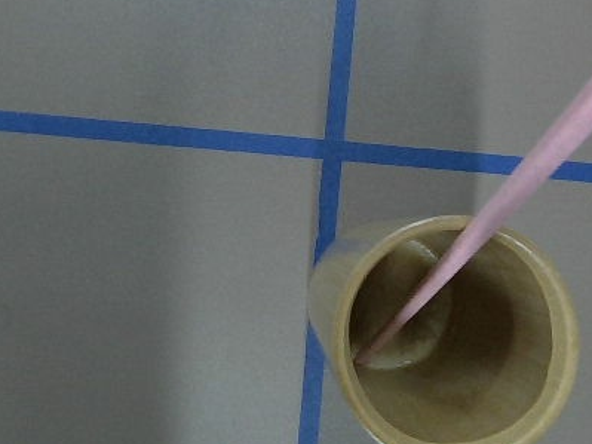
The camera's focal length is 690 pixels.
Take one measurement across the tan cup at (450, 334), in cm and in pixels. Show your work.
Real size ≈ 8.2 cm
Endpoints: (340, 382), (564, 286)
Apparent size = √((564 - 340)² + (382 - 286)²) = 244 px
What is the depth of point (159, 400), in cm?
34.4
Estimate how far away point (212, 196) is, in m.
0.35
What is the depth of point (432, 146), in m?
0.35
